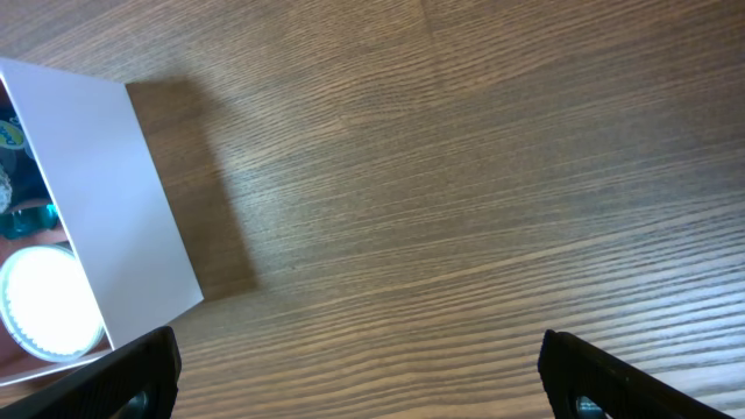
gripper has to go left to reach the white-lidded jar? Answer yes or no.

yes

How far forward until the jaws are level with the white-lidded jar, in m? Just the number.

0.124

